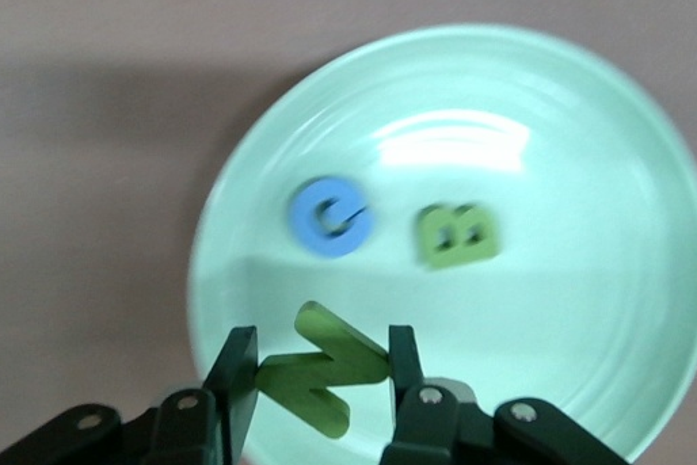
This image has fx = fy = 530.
### Do you think the dark green zigzag letter near (322,368) or the blue round letter near (332,217) is closer to the camera?
dark green zigzag letter

### How wide does the hand have to open to take the green b-shaped letter near (457,233)? Report lengths in cm. Number only.
3.2

### What would you say the width of the blue round letter near (332,217) is? Report lengths in cm. Number only.
3.0

